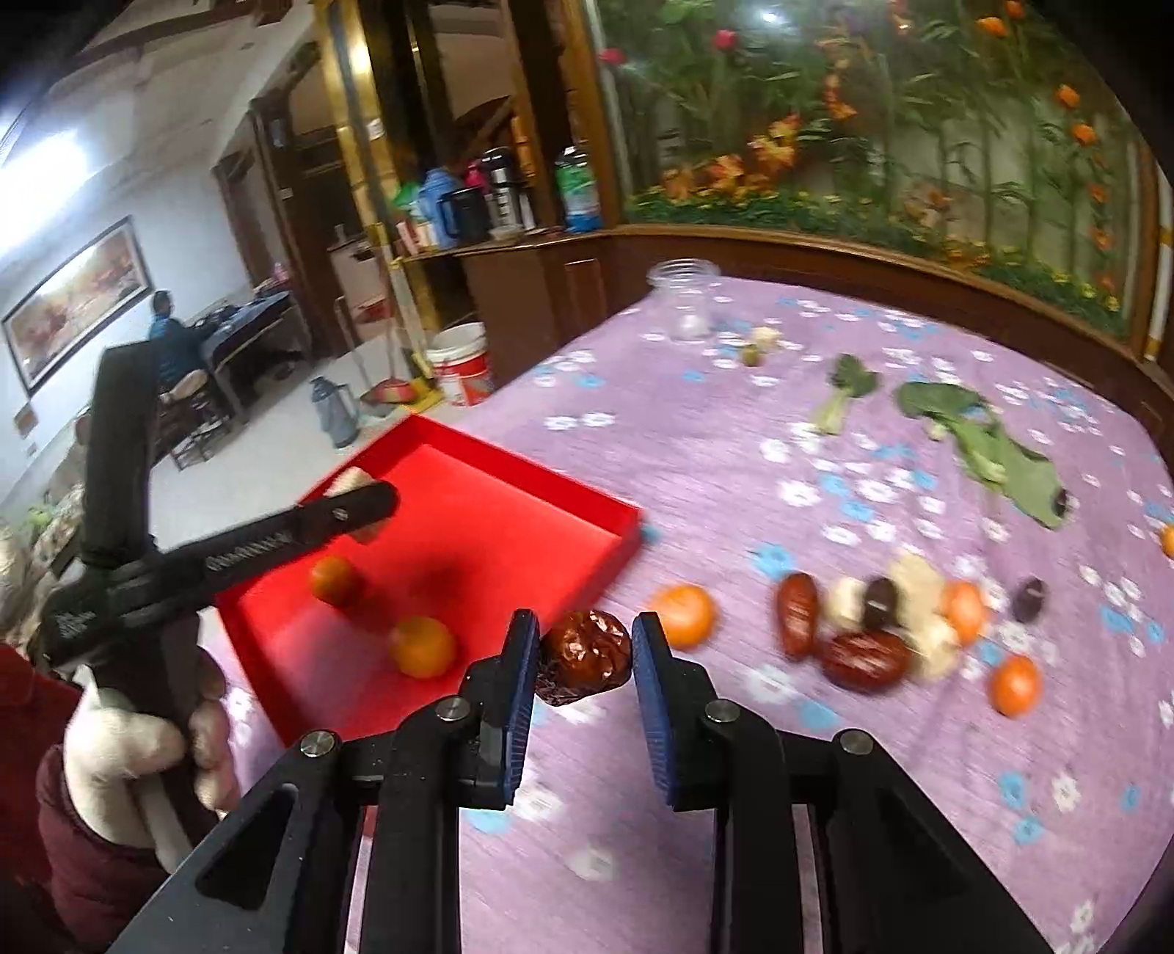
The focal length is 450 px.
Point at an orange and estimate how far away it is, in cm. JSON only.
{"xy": [686, 616], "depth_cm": 21.5}
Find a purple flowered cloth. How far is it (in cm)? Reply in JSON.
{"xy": [734, 470], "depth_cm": 31.9}
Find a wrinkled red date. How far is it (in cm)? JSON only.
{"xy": [585, 654], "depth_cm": 11.1}
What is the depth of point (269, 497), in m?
1.83
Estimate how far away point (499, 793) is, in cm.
6.3
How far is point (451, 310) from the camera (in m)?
2.02
